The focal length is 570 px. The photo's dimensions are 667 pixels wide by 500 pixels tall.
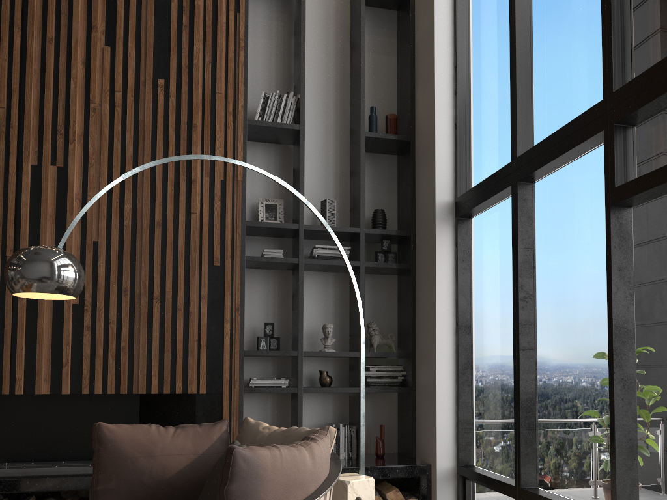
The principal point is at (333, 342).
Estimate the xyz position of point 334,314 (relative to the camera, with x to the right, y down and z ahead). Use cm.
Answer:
(1, -25, 496)

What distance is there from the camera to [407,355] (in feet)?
15.6

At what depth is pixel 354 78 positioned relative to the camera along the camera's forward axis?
4969mm

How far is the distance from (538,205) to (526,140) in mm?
432

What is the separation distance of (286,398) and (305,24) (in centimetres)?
330

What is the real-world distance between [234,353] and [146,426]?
120 cm

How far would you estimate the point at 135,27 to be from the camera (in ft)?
13.8

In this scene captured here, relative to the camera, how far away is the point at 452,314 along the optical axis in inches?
173

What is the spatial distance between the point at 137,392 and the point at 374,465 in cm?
183

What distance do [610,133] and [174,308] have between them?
2981 mm

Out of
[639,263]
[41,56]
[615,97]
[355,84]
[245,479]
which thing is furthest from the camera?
[639,263]

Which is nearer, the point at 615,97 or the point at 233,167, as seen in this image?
the point at 615,97

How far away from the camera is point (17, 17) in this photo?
4014 mm

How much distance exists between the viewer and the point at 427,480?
438 cm

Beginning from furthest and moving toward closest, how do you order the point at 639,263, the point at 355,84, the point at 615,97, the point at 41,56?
the point at 639,263
the point at 355,84
the point at 41,56
the point at 615,97

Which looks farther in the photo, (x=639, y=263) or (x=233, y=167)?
(x=639, y=263)

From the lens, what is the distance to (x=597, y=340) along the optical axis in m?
2.98

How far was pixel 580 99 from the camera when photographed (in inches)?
124

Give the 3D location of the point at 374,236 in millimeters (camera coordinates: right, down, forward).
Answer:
(348, -900, 4802)

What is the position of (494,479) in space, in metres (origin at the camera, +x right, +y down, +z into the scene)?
(1.07, 0.91, 3.79)

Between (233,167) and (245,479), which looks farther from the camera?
(233,167)

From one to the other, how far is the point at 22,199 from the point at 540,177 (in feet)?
11.4

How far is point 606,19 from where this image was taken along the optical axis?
280cm
